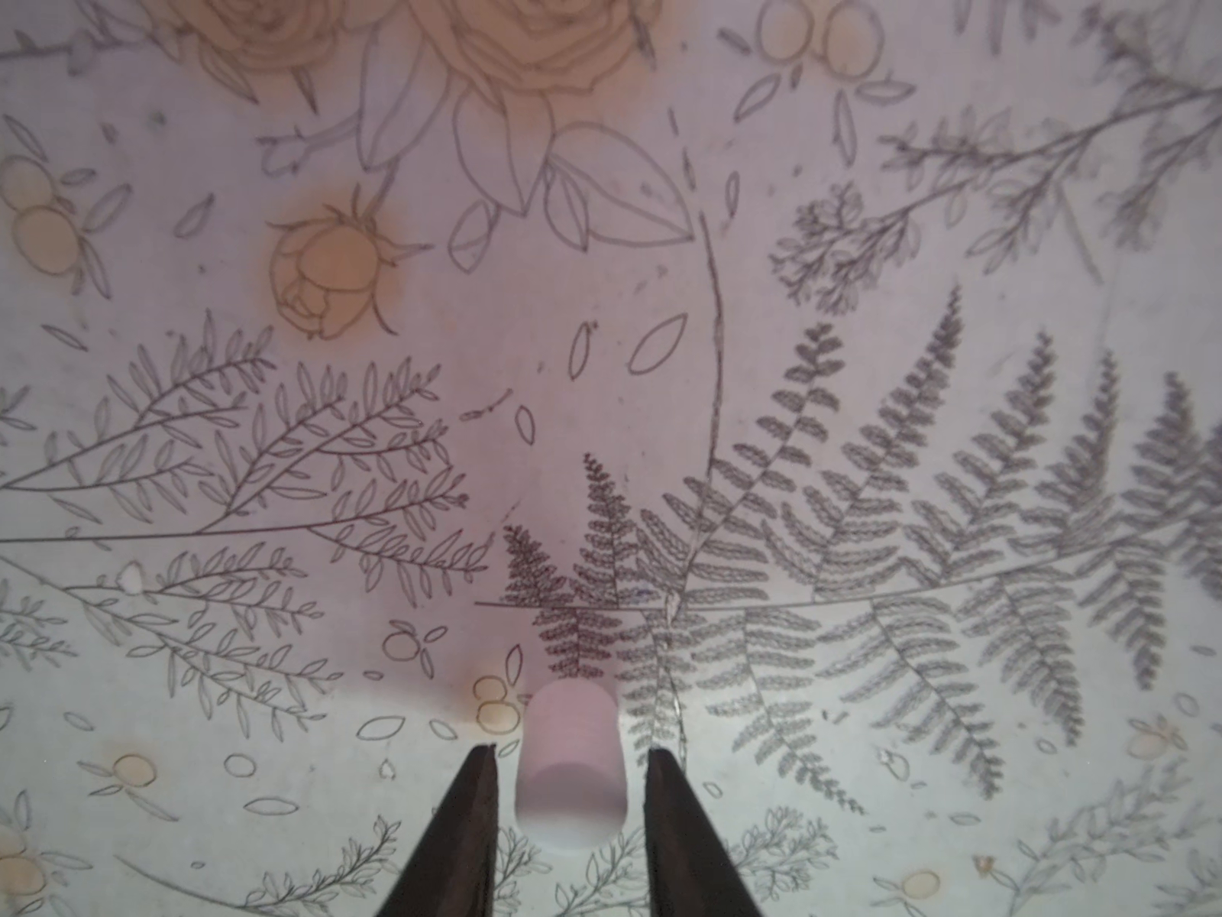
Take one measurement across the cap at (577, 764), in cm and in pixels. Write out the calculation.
Physical size ≈ 1.9 cm
Opposite edges: (519, 761), (625, 767)
Size in the image = sqrt((625 - 519)^2 + (767 - 761)^2) = 106 px
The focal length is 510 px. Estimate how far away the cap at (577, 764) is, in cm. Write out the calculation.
Depth = focal length * physical size / size in the image = 510 * 1.9 / 106 = 9.1 cm
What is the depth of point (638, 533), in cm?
9.4
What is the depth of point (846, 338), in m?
0.086
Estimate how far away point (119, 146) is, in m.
0.077
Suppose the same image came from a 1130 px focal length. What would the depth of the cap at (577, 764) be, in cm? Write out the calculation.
Depth = focal length * physical size / size in the image = 1130 * 1.9 / 106 = 20.3 cm
